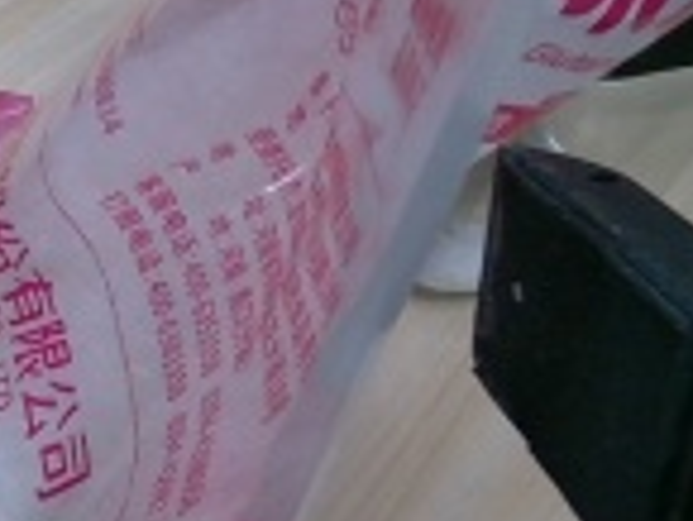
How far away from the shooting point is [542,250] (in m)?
0.098

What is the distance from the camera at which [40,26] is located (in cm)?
24.6

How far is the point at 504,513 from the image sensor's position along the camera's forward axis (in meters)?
0.202

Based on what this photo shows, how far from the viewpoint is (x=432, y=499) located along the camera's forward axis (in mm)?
199

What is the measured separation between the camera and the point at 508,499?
20.4 cm

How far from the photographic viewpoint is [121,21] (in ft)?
0.843

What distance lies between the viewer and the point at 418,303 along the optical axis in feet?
0.748

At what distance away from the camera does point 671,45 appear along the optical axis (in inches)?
7.26
